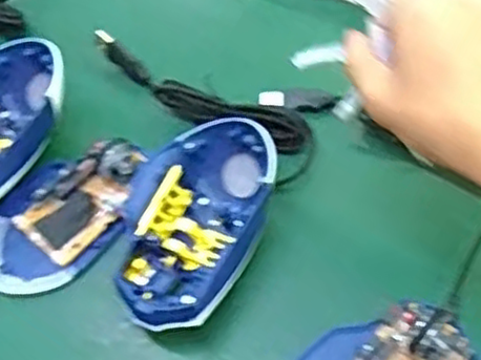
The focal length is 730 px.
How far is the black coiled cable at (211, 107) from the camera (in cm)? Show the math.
Endpoints: (94, 32), (339, 100)
True size ≈ 16.6 cm
Apparent size = √((339 − 94)² + (100 − 32)²) = 254 px
Depth = focal length × true size / apparent size = 730 × 16.6 / 254 = 47.7 cm
